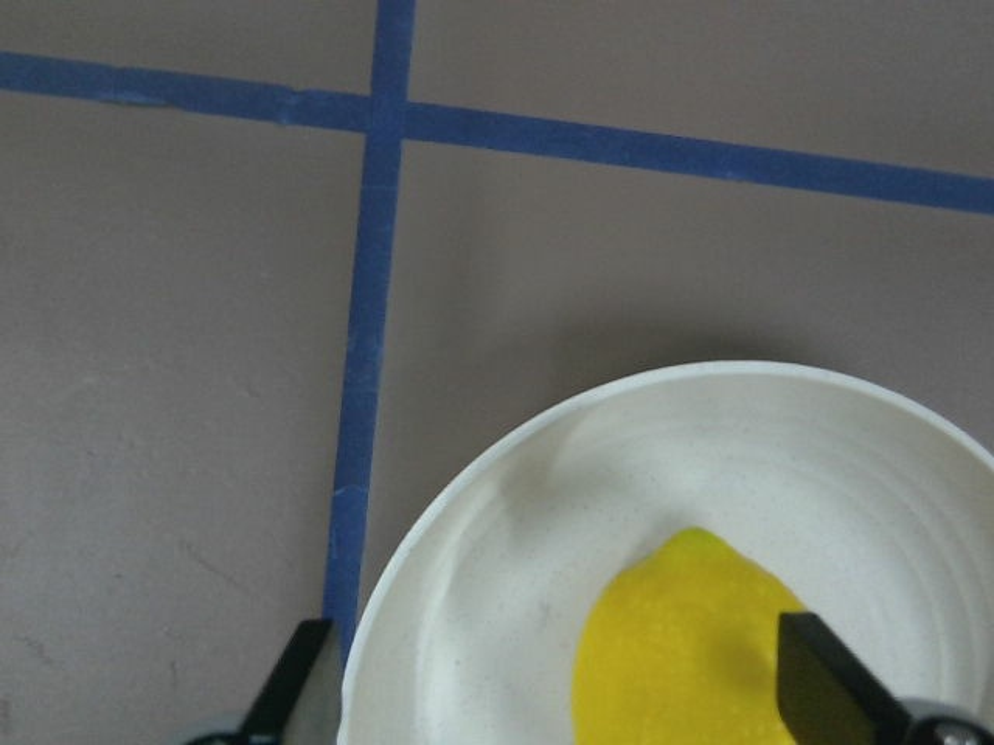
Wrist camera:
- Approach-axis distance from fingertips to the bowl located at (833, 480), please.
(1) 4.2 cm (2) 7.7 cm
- 1
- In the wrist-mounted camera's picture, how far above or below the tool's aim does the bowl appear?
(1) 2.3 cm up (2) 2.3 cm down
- 1
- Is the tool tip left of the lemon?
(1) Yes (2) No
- 1
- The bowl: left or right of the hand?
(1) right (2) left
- 1
